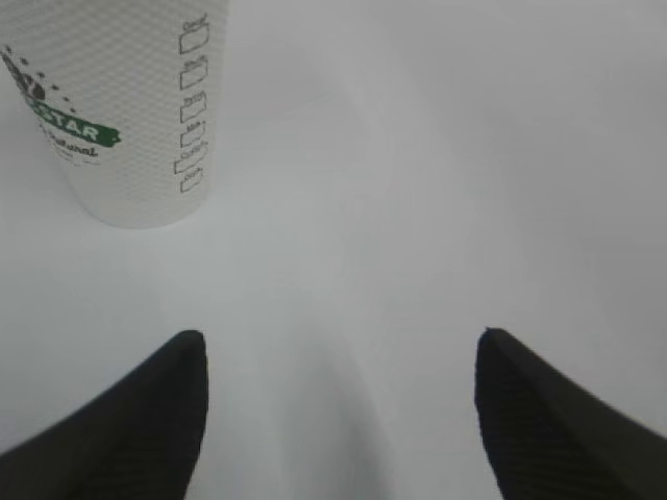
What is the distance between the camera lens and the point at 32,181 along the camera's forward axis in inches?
8.93

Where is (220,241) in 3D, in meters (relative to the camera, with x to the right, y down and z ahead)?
(-0.048, 0.003, 0.218)

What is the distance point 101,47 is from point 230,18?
21.2 centimetres

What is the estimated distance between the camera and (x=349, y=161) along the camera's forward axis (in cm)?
25.7

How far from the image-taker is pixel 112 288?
0.649ft

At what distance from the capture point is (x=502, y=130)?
0.932 ft

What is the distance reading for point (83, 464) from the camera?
6.9 cm

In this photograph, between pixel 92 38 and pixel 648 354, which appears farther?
pixel 648 354

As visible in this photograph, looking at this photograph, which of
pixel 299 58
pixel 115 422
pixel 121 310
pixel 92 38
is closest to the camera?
pixel 115 422

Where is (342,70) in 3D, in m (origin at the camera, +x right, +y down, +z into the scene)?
(0.005, -0.097, 0.307)

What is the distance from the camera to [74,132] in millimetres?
172

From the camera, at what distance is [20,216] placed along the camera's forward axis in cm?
21.4

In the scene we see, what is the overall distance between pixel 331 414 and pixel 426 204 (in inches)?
4.36

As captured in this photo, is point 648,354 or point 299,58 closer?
point 648,354

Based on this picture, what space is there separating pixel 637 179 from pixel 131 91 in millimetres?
246

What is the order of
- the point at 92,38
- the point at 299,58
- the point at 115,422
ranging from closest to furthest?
the point at 115,422 → the point at 92,38 → the point at 299,58

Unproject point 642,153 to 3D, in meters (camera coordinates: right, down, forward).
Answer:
(0.168, -0.043, 0.282)

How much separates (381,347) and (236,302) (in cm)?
5.9

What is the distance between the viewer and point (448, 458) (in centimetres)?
16.9

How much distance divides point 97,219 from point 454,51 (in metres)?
0.240

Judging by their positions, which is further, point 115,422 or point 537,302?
point 537,302

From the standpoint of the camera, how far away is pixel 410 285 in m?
0.212

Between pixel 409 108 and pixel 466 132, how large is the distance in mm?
35
